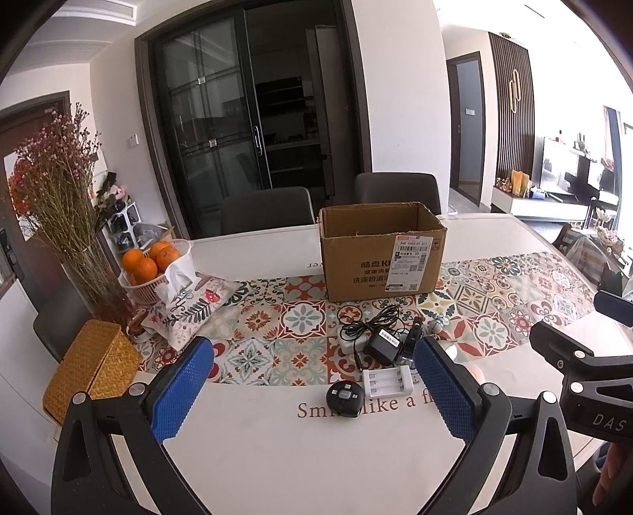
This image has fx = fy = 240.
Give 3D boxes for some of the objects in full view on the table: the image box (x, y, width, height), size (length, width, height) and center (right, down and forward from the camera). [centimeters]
white battery charger: [363, 365, 50, 34]; [7.3, 4.6, 1.7]; [11.0, 19.0, 32.6] cm
black power adapter: [364, 328, 38, 38]; [5.0, 4.3, 4.4]; [11.0, 14.8, 36.7] cm

